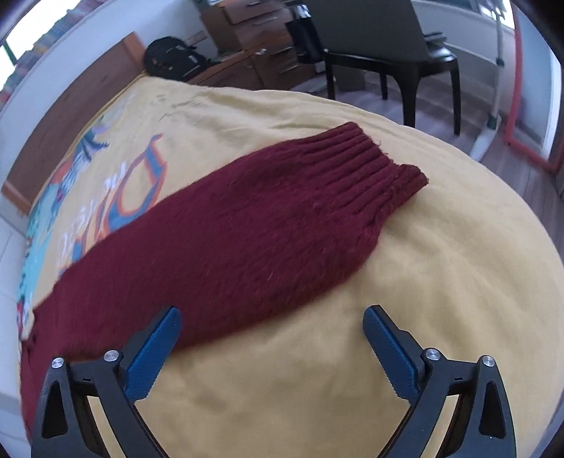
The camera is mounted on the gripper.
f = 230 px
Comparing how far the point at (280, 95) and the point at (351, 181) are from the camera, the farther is the point at (280, 95).
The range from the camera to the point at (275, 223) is 16.2 cm.
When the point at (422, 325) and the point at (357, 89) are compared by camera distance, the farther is the point at (357, 89).
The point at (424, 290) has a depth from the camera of 11.0 cm.
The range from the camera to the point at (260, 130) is 25.2 cm.
